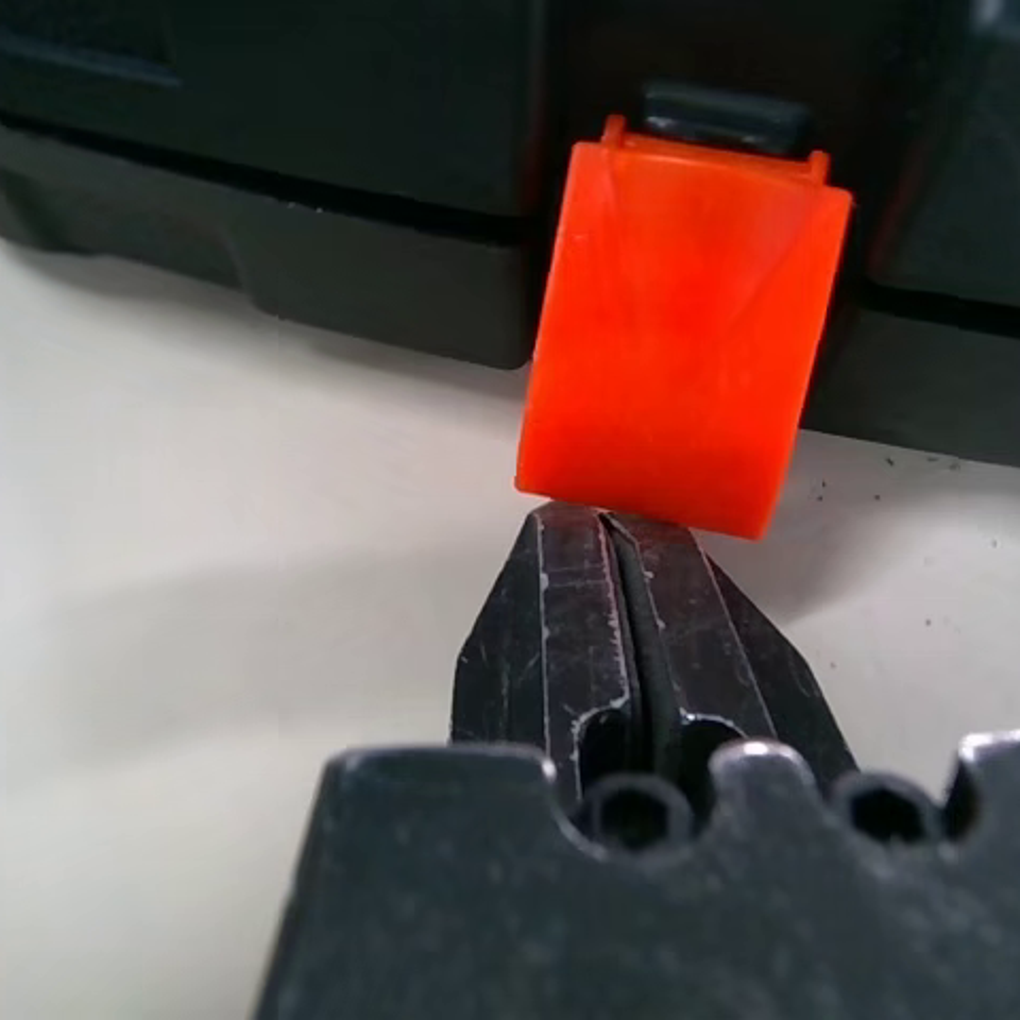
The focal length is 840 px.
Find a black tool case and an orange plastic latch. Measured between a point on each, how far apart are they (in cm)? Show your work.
Black tool case: pixel (349, 160), depth ≈ 8.6 cm
Orange plastic latch: pixel (693, 266), depth ≈ 7.8 cm
Offset across the image ≈ 3.6 cm
Depth offset = 8.6 − 7.8 = 0.8 cm
Total distance = √(offset across the image² + depth offset²) = √(3.6² + 0.8²) = 3.7 cm
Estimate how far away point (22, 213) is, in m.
0.119
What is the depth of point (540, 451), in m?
0.086
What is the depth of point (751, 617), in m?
0.075
